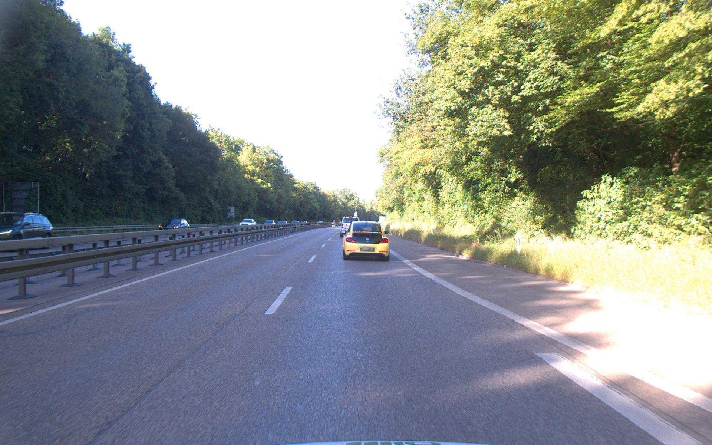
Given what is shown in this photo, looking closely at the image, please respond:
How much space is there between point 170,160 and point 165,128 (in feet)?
27.4

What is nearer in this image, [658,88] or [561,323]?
[561,323]

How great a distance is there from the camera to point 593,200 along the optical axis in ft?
72.0

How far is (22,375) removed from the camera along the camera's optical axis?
18.7ft

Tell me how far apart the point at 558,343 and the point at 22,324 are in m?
7.27

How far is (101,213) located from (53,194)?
8574mm

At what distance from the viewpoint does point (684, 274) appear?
37.8 ft

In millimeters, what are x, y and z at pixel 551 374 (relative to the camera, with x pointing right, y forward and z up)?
(1950, 6170, -1528)

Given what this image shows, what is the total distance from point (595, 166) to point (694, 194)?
10.9 meters

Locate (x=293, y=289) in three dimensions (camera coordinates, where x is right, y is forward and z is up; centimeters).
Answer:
(-148, 1303, -147)

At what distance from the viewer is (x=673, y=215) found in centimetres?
1708

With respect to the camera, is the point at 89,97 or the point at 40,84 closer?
the point at 40,84

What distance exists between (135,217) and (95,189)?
9.21 m

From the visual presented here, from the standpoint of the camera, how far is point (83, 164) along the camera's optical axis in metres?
54.6

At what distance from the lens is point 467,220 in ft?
141

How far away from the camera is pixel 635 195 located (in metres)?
18.9

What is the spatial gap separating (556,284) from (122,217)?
5625 centimetres

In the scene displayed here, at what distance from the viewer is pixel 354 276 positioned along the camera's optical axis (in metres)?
16.1

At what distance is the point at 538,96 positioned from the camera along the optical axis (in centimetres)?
1944

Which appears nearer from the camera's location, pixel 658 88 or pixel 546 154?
pixel 658 88

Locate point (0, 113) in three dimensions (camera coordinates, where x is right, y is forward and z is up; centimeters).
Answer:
(-1950, 3231, 542)

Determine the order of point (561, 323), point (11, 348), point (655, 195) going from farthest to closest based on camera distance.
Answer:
point (655, 195) → point (561, 323) → point (11, 348)

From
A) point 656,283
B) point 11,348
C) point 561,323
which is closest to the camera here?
point 11,348
